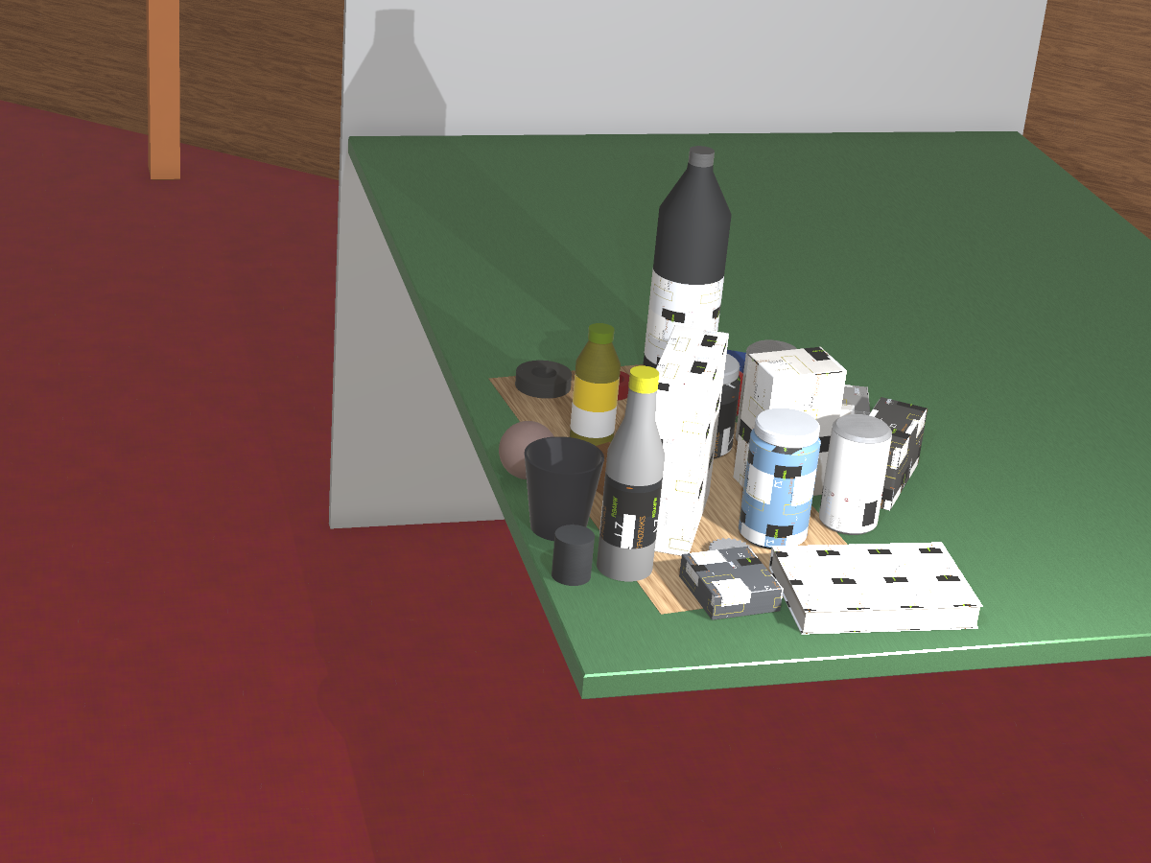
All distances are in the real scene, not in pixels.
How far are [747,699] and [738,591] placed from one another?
1200mm

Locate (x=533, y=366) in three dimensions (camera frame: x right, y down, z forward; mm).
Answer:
(-52, -81, 2660)

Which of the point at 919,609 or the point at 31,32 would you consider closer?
the point at 919,609

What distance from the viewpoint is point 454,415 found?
3693 millimetres

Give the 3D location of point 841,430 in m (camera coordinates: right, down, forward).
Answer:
(0.291, -0.002, 2.339)

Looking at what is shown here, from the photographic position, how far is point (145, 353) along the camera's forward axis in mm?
4300

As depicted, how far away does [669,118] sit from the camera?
353.1cm

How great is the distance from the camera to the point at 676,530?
2298 mm

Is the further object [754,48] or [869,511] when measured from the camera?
[754,48]

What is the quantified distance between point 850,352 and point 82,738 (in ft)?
4.136

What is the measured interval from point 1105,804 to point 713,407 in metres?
1.241

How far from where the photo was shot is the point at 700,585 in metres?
2.218

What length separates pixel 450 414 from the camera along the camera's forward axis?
12.107ft

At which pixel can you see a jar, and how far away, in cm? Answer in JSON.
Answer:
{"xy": [780, 478], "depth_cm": 229.1}

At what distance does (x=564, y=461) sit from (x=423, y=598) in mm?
1255

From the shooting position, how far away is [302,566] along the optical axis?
11.873ft

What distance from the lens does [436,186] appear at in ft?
10.642

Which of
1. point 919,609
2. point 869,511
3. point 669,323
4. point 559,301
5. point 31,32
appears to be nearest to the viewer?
point 919,609
